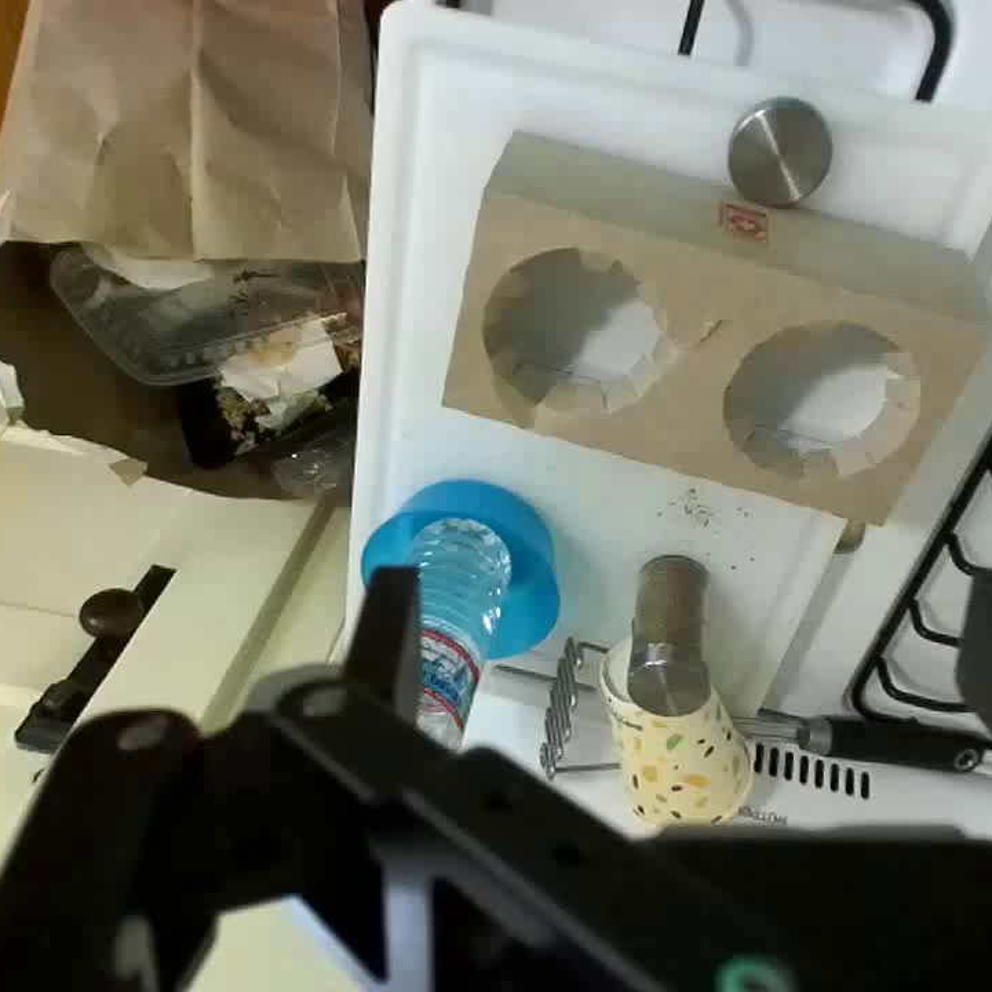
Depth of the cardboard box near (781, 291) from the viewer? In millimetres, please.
About 405 millimetres.
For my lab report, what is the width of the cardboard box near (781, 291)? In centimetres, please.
About 12.1 centimetres.
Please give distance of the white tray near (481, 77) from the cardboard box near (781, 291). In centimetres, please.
About 17.0 centimetres.
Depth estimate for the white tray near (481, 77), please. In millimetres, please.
About 457 millimetres.
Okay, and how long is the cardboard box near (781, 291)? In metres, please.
About 0.212 metres.
